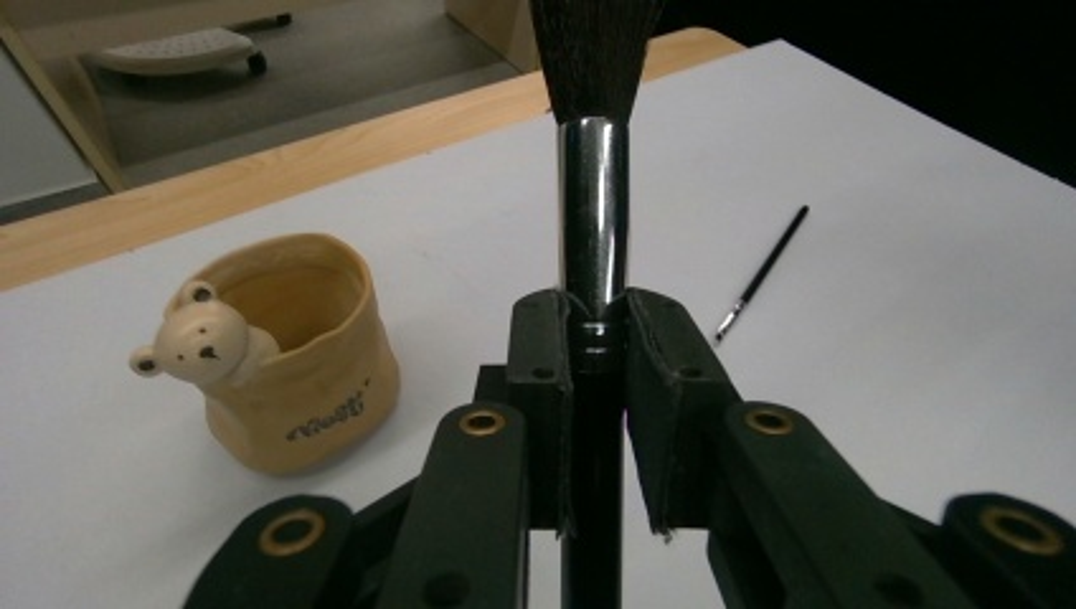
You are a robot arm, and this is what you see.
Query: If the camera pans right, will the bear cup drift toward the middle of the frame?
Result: no
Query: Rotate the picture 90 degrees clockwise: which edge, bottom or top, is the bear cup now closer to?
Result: top
